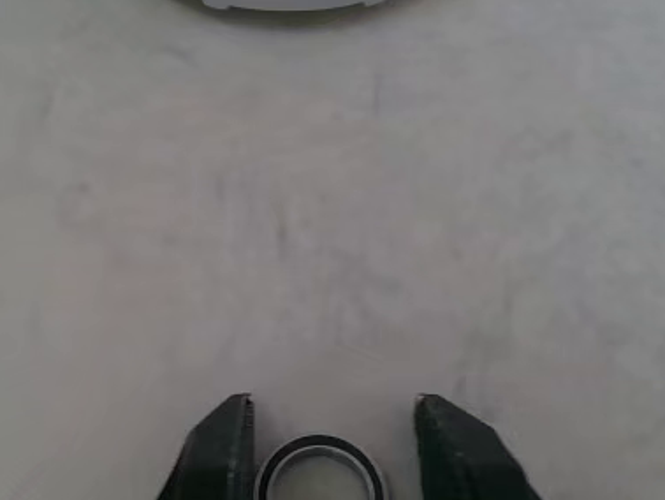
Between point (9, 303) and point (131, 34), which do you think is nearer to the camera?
point (9, 303)

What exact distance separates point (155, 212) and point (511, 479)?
0.268ft

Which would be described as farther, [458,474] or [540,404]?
[540,404]

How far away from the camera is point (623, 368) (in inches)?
4.74

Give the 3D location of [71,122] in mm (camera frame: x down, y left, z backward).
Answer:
(-26, 54, -140)

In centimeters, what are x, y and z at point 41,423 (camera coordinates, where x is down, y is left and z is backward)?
(2.7, 4.6, -10.4)

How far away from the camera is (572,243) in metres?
0.14

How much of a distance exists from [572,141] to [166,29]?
0.298 ft

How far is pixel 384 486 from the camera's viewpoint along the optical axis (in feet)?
0.34

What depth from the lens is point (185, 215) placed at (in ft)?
0.43

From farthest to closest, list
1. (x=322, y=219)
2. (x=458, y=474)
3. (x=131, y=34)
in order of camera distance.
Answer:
(x=131, y=34)
(x=322, y=219)
(x=458, y=474)

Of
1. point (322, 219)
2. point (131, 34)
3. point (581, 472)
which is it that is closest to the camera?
point (581, 472)

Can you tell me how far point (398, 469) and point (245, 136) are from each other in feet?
0.24

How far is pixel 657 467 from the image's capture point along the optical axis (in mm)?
111

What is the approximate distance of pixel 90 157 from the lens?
13.6 centimetres

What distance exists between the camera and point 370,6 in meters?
0.17

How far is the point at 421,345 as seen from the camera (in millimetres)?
119

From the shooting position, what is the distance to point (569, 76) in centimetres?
16.0

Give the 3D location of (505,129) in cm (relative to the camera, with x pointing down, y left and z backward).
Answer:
(-2.4, -3.5, -15.0)

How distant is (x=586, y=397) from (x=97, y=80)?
0.11 m

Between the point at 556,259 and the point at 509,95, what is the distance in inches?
1.64

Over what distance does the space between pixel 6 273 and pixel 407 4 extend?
109 mm

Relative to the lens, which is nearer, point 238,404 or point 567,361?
point 238,404
